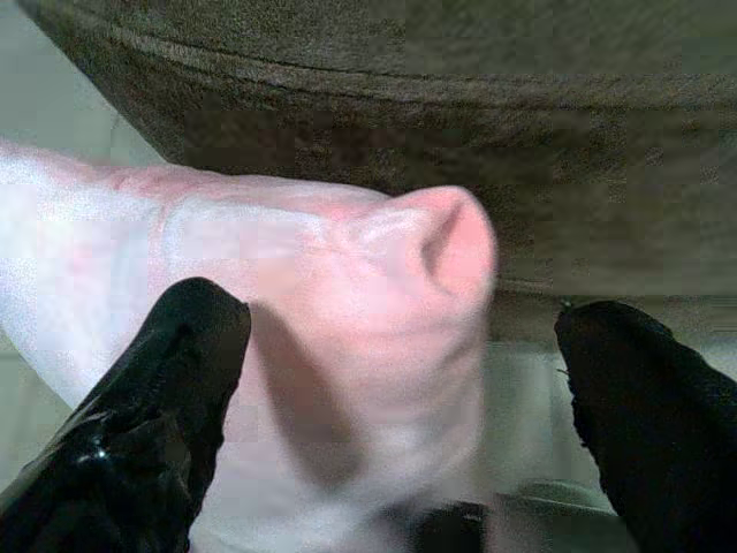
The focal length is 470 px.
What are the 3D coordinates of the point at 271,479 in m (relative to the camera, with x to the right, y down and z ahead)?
(-0.030, 0.063, 0.141)

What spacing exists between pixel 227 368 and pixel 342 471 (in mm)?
67

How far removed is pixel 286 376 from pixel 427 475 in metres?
0.058

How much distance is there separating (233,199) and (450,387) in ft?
0.279

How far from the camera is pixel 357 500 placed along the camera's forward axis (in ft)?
0.468

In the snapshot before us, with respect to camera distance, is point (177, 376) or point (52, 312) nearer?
point (177, 376)

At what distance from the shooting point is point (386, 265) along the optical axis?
0.367 feet

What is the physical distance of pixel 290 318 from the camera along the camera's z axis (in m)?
0.119

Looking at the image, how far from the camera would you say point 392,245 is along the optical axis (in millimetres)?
111

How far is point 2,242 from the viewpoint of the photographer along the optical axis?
0.182 m

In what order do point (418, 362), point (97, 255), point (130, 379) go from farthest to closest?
point (97, 255) → point (418, 362) → point (130, 379)

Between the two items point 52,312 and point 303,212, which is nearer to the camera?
point 303,212

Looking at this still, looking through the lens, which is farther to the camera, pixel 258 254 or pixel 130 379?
pixel 258 254

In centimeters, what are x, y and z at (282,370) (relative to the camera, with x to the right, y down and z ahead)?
(-2.3, 2.6, 12.2)

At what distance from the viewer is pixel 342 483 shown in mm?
139

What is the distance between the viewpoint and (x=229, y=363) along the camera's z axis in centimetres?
8.8

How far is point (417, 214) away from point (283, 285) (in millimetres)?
38

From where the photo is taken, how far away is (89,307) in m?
0.153

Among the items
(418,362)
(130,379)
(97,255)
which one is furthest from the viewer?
(97,255)

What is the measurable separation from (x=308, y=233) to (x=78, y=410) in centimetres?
7.0

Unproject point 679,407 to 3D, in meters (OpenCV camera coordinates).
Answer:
(0.044, 0.020, 0.067)

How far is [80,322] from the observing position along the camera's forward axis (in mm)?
155
